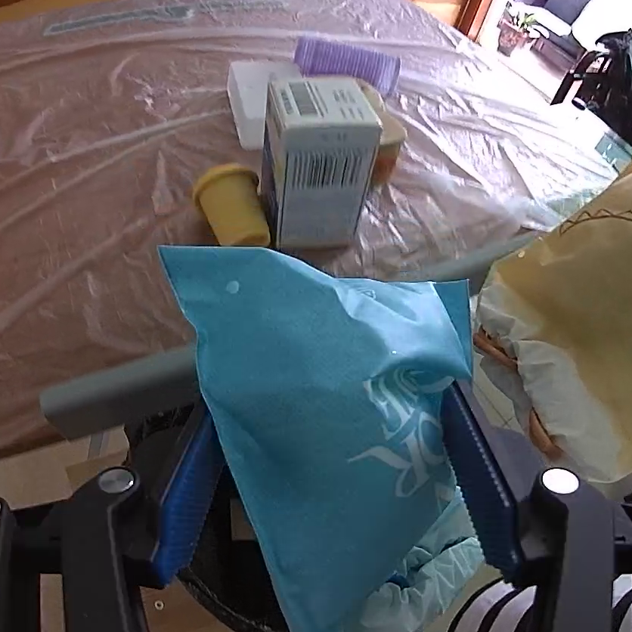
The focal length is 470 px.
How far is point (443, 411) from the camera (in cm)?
10.6
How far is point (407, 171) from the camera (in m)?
0.31
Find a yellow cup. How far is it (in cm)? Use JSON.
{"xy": [224, 192], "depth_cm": 22.2}
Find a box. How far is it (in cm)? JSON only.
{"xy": [320, 128], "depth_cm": 19.0}
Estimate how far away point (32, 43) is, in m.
0.33
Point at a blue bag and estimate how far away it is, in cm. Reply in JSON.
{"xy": [324, 376], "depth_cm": 9.6}
